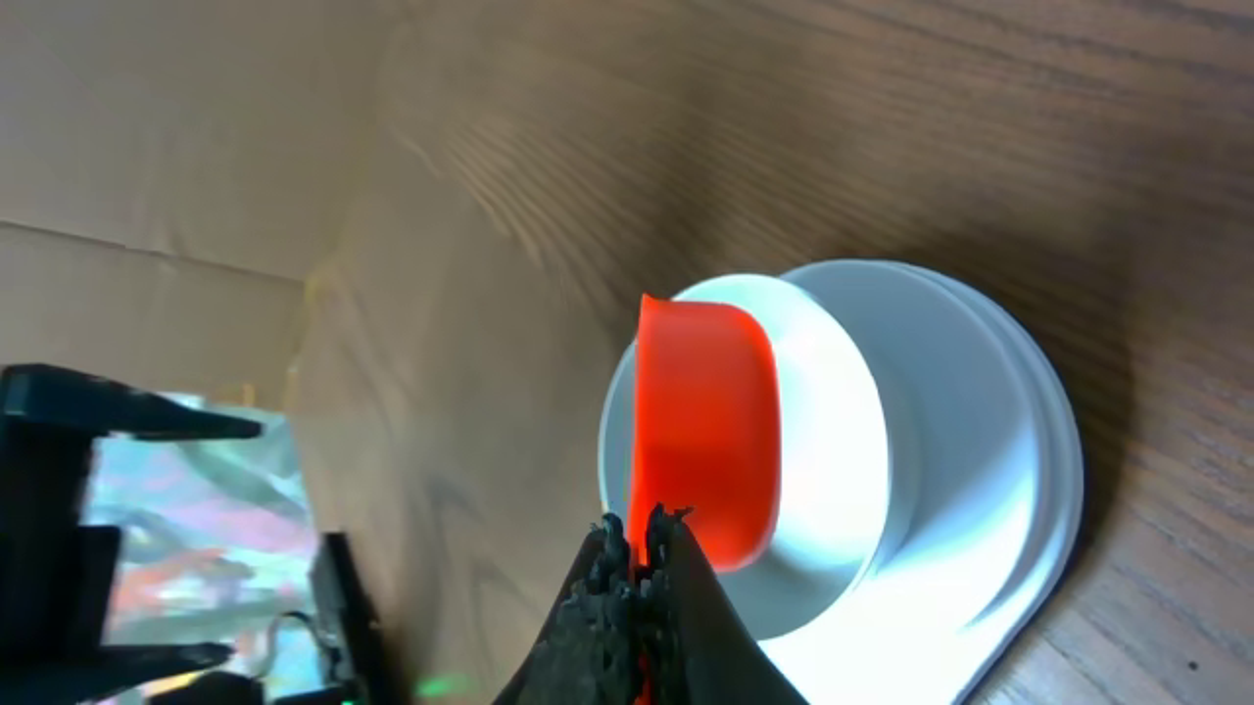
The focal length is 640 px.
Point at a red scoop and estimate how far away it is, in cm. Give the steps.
Location: (708, 394)
Edges: (636, 431), (779, 439)
Span in pixels = sqrt((779 - 636)^2 + (439 - 431)^2) = 143 px
Actual span ≈ 2.9 cm
Depth = focal length * actual span / span in pixels = 640 * 2.9 / 143 = 13.0 cm
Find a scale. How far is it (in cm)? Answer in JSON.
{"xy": [904, 645], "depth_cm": 20.5}
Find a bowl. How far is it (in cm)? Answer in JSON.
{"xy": [816, 559], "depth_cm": 22.2}
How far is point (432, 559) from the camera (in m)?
0.53
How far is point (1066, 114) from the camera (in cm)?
22.4
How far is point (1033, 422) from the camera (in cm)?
18.5
